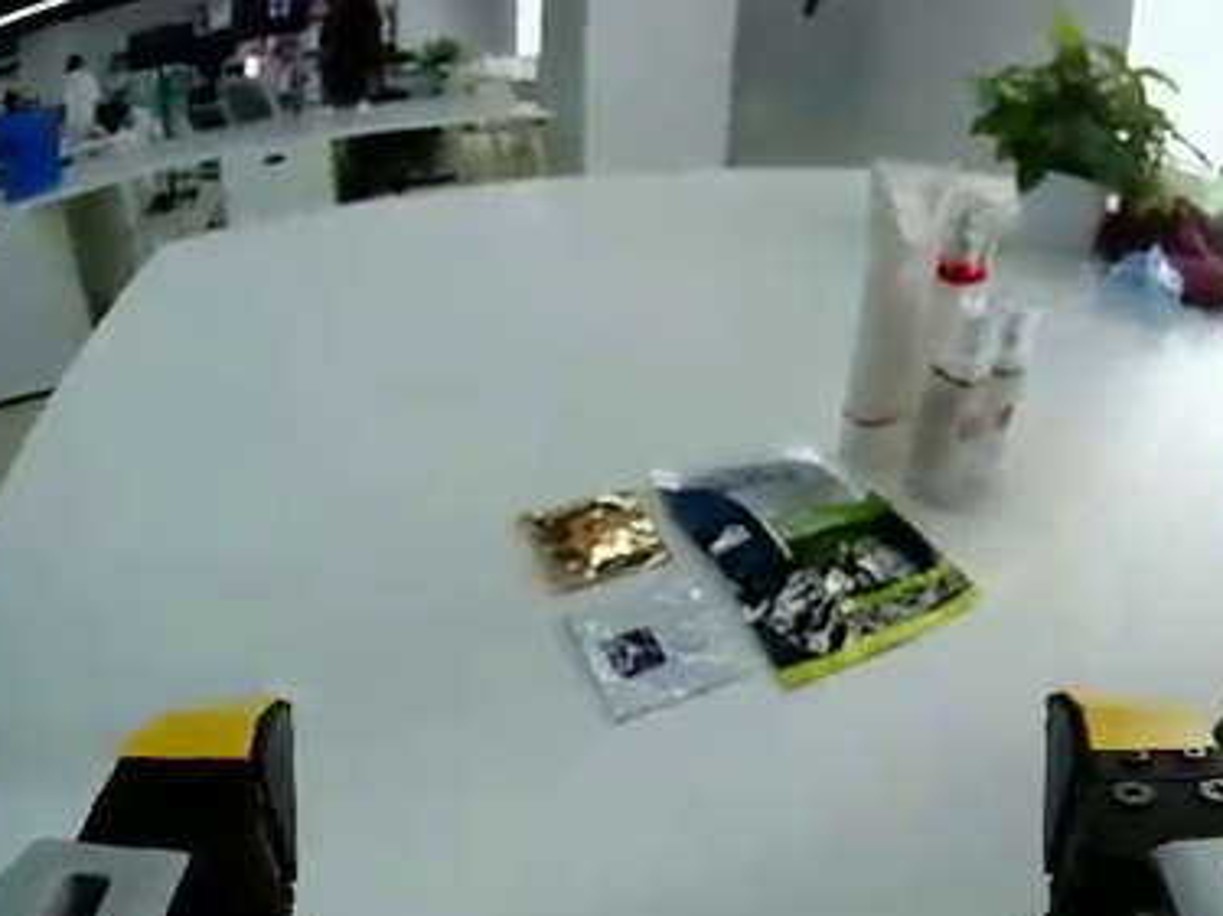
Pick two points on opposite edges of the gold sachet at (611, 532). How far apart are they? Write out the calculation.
Real size ~ 6.3 cm
Endpoints: (539, 556), (651, 520)
Size in pixels = sqrt((651 - 539)**2 + (556 - 520)**2) = 118 px
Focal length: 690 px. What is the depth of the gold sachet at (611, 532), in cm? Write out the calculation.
Distance from the camera = focal length * real size / size in pixels = 690 * 6.3 / 118 = 36.8 cm
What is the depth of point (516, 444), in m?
0.428
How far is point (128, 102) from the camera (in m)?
3.427
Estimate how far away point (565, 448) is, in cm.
42.7
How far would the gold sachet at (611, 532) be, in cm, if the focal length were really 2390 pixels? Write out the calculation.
Distance from the camera = focal length * real size / size in pixels = 2390 * 6.3 / 118 = 127.6 cm
